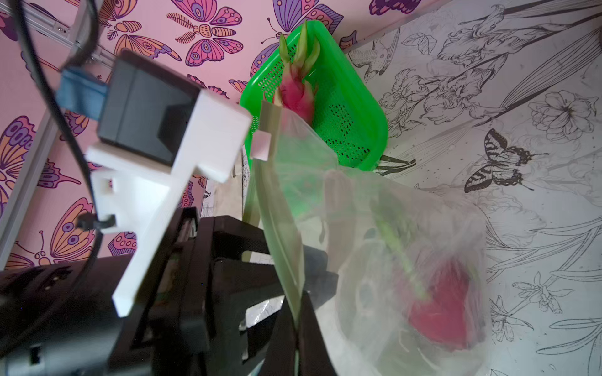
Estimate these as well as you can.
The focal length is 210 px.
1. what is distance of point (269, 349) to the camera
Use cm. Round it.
6
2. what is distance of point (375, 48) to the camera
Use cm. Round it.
45
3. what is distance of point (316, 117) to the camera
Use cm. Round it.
50
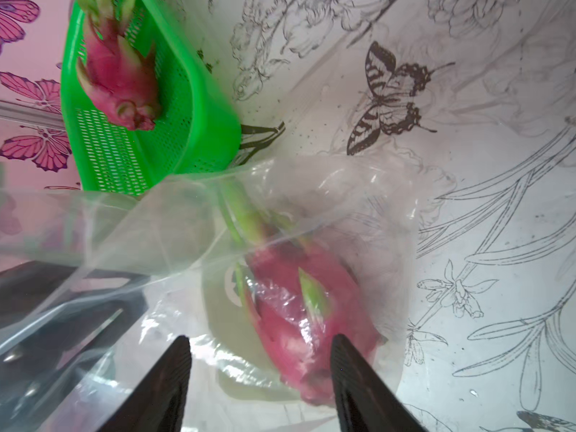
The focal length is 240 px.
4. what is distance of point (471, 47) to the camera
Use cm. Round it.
19
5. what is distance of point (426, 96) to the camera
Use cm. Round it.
20
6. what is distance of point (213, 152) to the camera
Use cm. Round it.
24
